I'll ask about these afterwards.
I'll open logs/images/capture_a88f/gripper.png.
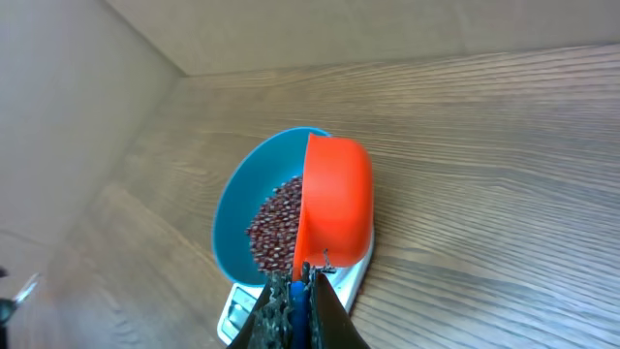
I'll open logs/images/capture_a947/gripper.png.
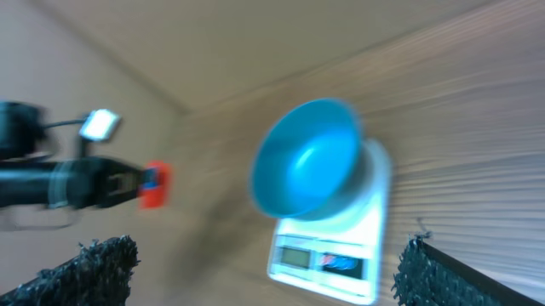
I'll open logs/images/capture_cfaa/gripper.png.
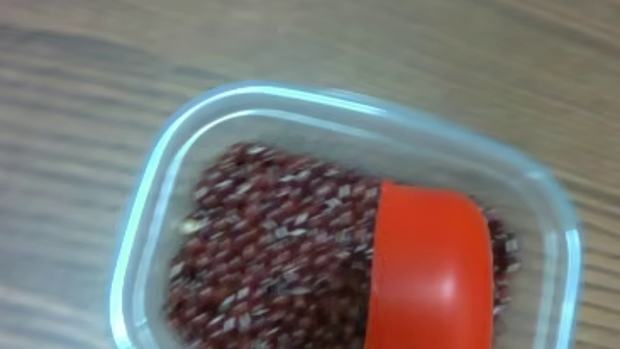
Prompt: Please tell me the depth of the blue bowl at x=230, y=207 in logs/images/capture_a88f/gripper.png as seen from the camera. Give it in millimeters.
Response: 362

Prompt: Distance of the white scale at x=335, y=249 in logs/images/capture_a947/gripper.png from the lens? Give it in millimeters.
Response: 342

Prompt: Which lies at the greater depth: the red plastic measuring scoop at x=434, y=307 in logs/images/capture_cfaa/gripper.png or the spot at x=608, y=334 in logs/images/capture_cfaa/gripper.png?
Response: spot at x=608, y=334 in logs/images/capture_cfaa/gripper.png

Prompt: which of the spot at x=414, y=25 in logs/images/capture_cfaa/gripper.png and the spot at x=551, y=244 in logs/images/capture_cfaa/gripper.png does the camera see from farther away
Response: spot at x=414, y=25 in logs/images/capture_cfaa/gripper.png

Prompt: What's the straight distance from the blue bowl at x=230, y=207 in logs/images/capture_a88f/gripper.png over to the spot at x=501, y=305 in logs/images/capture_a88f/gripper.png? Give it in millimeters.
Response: 276

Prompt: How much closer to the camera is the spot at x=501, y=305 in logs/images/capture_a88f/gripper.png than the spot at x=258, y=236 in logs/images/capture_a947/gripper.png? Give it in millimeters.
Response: 220

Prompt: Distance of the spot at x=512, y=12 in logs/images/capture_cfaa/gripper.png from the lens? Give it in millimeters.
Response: 292

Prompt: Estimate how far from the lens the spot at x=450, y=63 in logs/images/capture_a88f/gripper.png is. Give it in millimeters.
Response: 403

